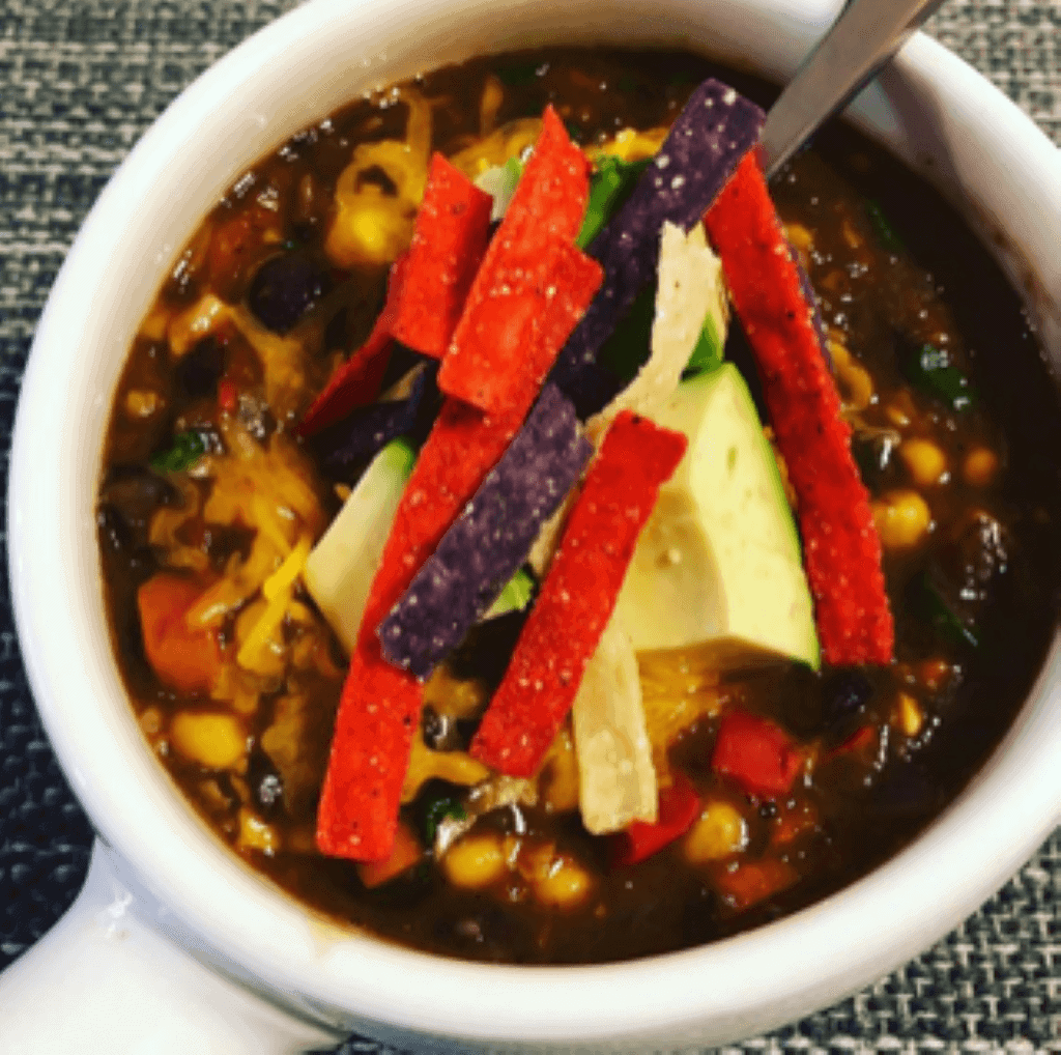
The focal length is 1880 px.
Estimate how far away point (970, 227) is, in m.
0.24
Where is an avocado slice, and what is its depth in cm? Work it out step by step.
Position in the image: (721, 541)
Edges: (713, 371), (727, 668)
Size in the image = sqrt((727 - 713)**2 + (668 - 371)**2) = 297 px
Real size ~ 3.4 cm
Depth = focal length * real size / size in the image = 1880 * 3.4 / 297 = 21.5 cm
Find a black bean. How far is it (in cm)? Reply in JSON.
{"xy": [133, 502], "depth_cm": 22.5}
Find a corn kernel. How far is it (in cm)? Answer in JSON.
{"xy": [209, 739], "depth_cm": 22.1}
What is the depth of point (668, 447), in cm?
20.7
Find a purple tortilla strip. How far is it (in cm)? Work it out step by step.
Position in the image: (657, 204)
Edges: (553, 380), (736, 91)
Size in the image = sqrt((736 - 553)**2 + (380 - 91)**2) = 342 px
Real size ~ 3.9 cm
Depth = focal length * real size / size in the image = 1880 * 3.9 / 342 = 21.4 cm
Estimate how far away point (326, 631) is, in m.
0.23
